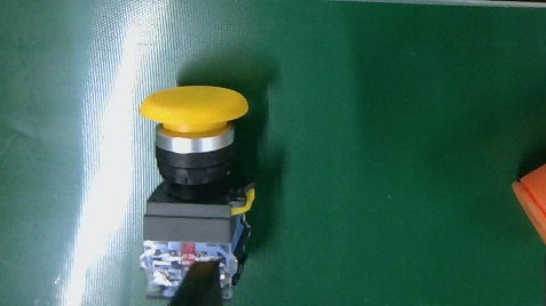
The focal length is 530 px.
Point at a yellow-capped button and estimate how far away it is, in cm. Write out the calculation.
Pixel: (191, 109)
Endpoints: (140, 109), (247, 109)
Size in the image = 247 - 140 = 107 px
Physical size: about 3.9 cm
Depth = focal length * physical size / size in the image = 530 * 3.9 / 107 = 19.3 cm
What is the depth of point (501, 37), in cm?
20.8
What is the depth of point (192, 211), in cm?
18.8
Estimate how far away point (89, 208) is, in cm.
22.1
